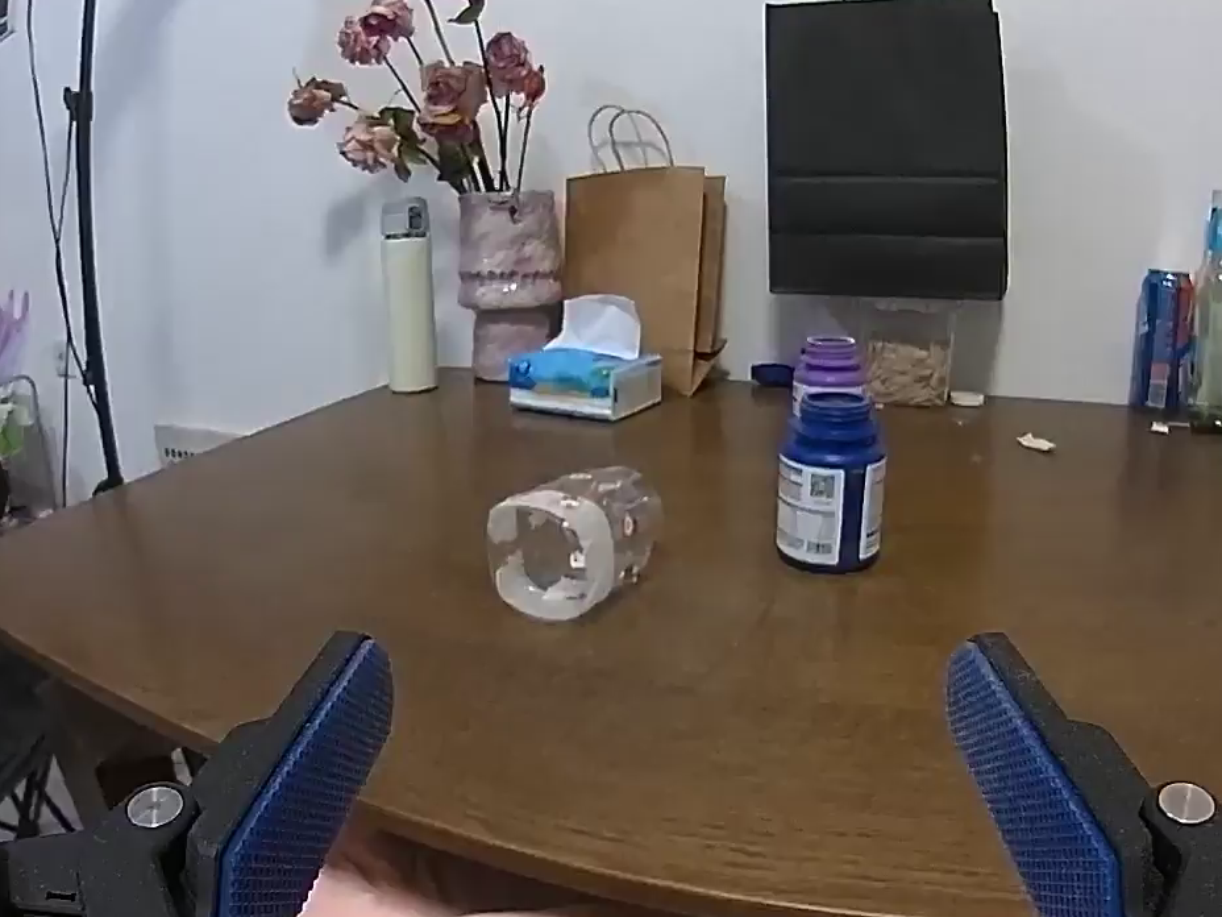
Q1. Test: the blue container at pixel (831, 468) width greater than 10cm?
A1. No

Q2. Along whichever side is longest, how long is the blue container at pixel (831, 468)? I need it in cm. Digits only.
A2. 10.4

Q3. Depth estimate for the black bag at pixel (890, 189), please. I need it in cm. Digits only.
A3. 78.2

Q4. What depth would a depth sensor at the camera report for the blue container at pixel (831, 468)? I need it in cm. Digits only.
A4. 44.5

